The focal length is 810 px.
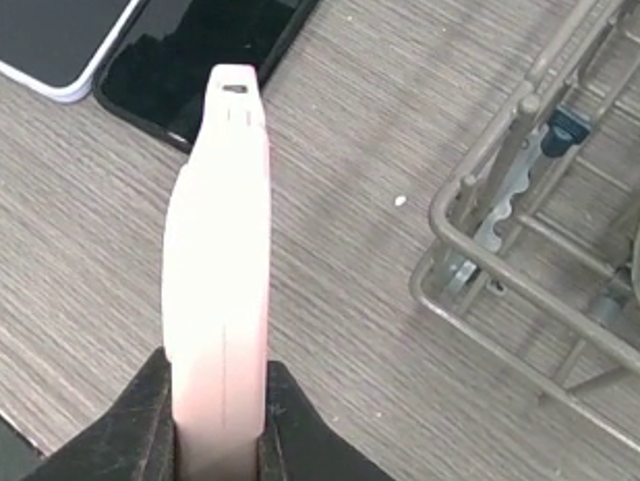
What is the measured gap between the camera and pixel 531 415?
1.126 ft

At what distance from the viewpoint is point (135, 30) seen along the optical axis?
15.36 inches

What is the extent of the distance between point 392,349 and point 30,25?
235mm

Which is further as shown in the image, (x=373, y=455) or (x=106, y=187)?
(x=106, y=187)

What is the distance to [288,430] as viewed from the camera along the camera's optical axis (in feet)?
0.335

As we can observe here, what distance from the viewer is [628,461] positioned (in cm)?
33.7

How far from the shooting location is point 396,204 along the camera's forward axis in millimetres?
371

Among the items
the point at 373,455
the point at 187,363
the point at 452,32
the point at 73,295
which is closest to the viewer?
the point at 187,363

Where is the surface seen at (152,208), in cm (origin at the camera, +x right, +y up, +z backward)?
(-7.9, 1.5, -37.5)

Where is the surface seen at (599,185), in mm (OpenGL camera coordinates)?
(121, 24, -370)

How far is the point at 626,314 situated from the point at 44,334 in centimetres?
24.9

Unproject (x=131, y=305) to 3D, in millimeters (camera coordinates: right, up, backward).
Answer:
(-86, -30, -362)

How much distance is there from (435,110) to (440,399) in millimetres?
131

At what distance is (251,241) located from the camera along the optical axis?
102 mm

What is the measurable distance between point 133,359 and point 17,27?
0.176m

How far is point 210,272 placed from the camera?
100 mm

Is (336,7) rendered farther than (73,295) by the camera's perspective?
Yes

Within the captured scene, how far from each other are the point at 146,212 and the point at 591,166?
0.201 metres

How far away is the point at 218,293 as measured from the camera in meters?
0.100

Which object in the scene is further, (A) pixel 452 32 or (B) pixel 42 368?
(A) pixel 452 32

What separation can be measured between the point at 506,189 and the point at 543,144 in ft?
0.084

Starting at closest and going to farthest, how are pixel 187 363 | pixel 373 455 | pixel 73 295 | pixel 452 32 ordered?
pixel 187 363 → pixel 373 455 → pixel 73 295 → pixel 452 32

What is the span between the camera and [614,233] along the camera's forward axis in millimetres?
364
